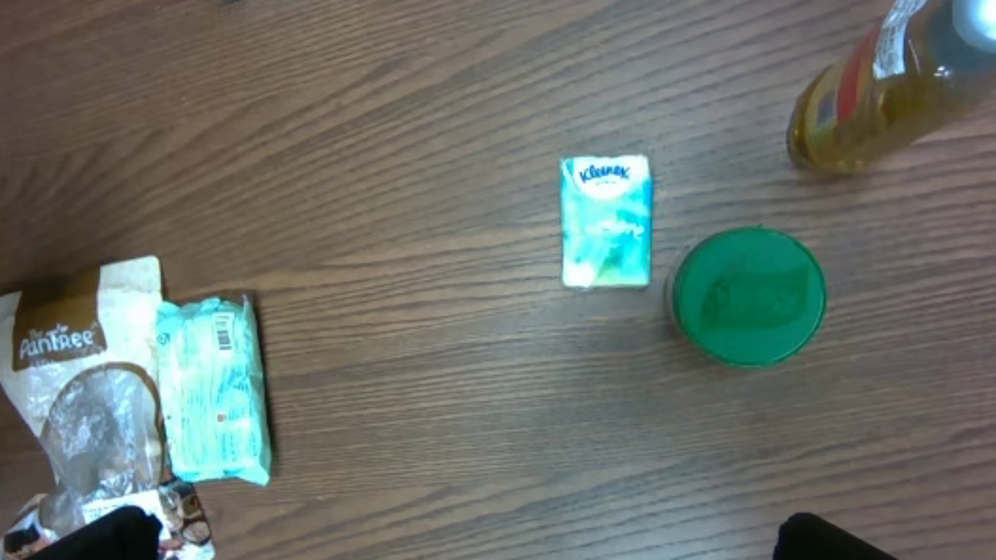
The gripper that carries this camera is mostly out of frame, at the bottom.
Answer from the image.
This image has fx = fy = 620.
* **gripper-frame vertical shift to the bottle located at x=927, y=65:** Up 6 centimeters
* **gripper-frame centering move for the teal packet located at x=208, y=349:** Left 19 centimeters, down 12 centimeters
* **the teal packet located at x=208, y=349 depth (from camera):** 42 centimeters
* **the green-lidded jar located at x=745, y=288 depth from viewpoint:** 28 centimeters
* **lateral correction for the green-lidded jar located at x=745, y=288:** Right
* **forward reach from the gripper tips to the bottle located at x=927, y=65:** 16 centimeters
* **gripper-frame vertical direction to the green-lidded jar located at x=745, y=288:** Down
